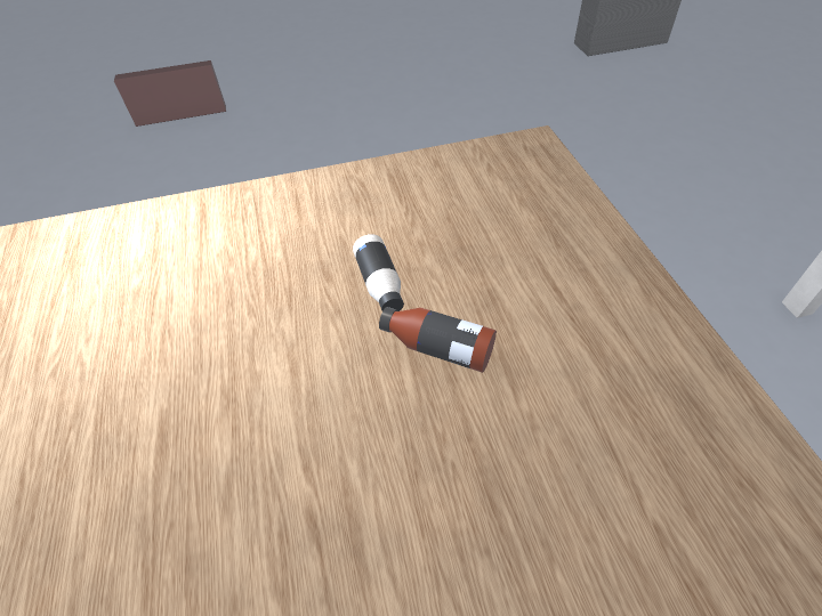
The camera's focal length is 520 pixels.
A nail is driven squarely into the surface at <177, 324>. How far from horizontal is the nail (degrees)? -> 90 deg.
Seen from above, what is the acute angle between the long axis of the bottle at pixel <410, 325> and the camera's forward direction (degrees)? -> 64 deg.
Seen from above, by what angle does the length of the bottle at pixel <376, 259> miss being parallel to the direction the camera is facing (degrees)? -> 16 deg.
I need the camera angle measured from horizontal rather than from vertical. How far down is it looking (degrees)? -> 50 deg.
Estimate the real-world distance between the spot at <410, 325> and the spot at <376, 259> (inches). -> 4.9 inches.
